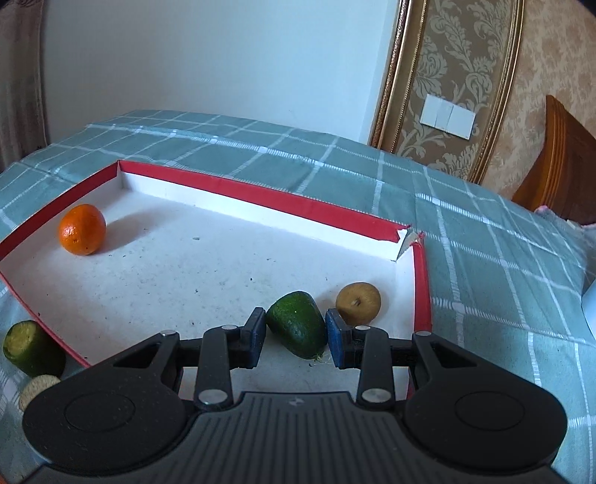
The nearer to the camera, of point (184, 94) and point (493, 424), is point (493, 424).
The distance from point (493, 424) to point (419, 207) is 34 centimetres.
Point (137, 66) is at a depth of 64 centimetres.
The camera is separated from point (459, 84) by 58 centimetres.
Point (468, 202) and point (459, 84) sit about 46 centimetres from each other.
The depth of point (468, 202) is 39 centimetres.
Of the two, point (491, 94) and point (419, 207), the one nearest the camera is point (419, 207).
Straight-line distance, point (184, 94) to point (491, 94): 93 centimetres.
